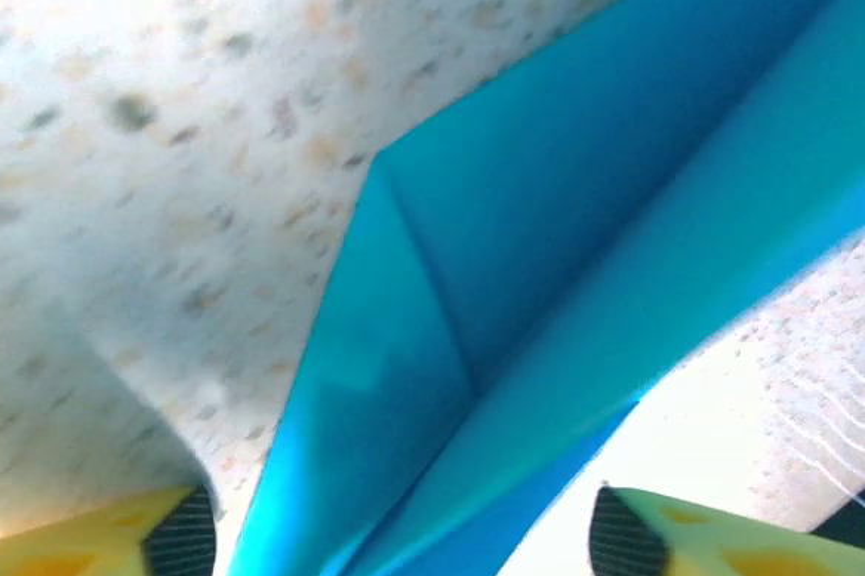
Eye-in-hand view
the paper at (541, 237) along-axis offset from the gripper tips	1.5 centimeters
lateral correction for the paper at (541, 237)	right
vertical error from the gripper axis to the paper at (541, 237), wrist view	up: 4.2 centimeters
